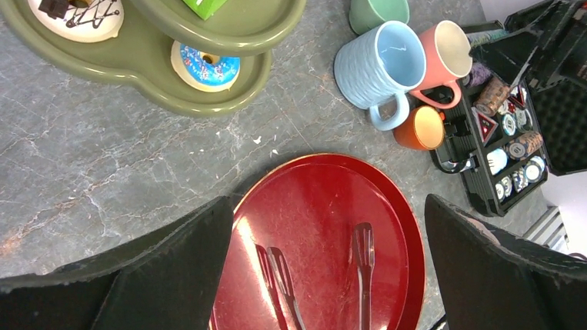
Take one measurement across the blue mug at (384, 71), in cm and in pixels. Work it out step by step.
Physical span ≈ 12.4 cm
Edges: (353, 104), (418, 38)
Span in pixels = √((418 - 353)² + (104 - 38)²) = 93 px
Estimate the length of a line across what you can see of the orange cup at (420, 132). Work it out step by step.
Physical span ≈ 6.8 cm
Edges: (408, 147), (438, 114)
Span in pixels = √((438 - 408)² + (147 - 114)²) = 45 px
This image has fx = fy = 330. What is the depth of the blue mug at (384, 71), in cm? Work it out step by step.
Depth = focal length · physical span / span in pixels = 330 · 12.4 / 93 = 44.0 cm
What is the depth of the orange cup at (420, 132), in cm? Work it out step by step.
Depth = focal length · physical span / span in pixels = 330 · 6.8 / 45 = 49.9 cm
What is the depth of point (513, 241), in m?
0.092
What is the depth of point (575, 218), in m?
0.758
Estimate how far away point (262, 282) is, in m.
0.368
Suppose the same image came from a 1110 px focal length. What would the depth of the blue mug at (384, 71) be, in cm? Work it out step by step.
Depth = focal length · physical span / span in pixels = 1110 · 12.4 / 93 = 148.0 cm
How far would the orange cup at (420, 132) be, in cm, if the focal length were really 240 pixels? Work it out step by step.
Depth = focal length · physical span / span in pixels = 240 · 6.8 / 45 = 36.3 cm
